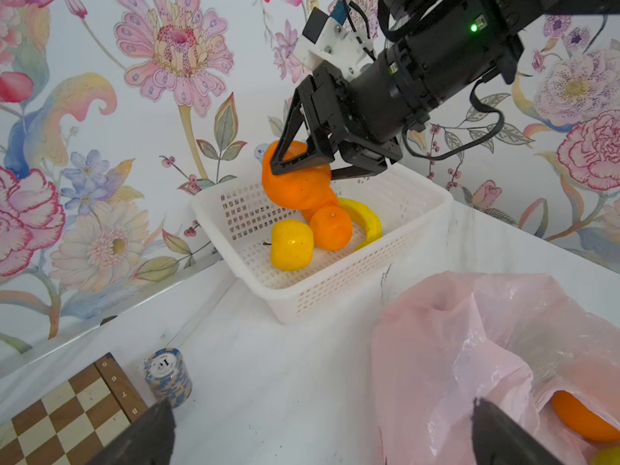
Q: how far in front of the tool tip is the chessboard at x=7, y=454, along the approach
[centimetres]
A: About 11.0 cm.
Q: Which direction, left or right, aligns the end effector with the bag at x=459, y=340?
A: Right.
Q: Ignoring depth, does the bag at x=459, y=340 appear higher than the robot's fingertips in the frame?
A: Yes.
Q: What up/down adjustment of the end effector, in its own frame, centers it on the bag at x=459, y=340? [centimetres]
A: The up/down offset of the bag at x=459, y=340 from the tool axis, in the gripper's own frame, is 7.9 cm down.
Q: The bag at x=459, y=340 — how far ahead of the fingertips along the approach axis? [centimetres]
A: That'd be 11.8 cm.
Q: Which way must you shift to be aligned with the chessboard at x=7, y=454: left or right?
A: Pretty sure it's left.
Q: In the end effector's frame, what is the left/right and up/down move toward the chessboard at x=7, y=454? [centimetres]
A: The gripper should go 29.2 cm left and 20.1 cm down.
